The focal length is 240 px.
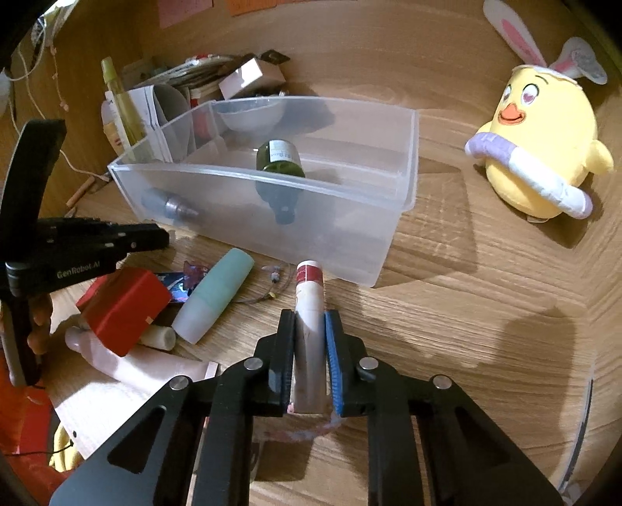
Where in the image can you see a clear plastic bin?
[350, 249]

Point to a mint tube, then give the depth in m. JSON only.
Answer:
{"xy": [214, 300], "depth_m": 0.140}

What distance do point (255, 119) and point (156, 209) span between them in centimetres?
15.5

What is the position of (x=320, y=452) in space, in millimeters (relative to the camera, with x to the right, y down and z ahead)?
(7, 98, 92)

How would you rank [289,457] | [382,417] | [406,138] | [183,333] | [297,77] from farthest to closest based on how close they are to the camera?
1. [297,77]
2. [406,138]
3. [183,333]
4. [289,457]
5. [382,417]

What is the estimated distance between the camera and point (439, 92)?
23.0cm

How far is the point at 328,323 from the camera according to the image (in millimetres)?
107

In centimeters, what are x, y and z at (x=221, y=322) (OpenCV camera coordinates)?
(-5.5, 4.1, 14.4)

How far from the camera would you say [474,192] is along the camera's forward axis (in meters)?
0.212

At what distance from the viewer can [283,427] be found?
10.2 centimetres

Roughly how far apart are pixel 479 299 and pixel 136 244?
0.259 meters

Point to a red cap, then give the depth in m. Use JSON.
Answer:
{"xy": [310, 273], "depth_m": 0.133}

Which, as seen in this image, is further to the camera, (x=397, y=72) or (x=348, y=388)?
(x=397, y=72)

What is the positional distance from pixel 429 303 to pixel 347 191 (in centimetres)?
9.5

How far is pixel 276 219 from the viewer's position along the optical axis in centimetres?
13.5

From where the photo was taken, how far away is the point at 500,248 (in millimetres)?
162

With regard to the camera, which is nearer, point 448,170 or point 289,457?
point 289,457

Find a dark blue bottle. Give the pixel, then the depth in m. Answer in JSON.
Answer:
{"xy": [167, 206], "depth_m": 0.178}

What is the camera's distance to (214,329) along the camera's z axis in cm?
14.1

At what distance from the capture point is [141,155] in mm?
188

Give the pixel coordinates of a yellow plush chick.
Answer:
(540,156)

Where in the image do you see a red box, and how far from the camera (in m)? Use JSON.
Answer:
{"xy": [124, 308], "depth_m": 0.107}

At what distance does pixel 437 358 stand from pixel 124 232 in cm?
23.5
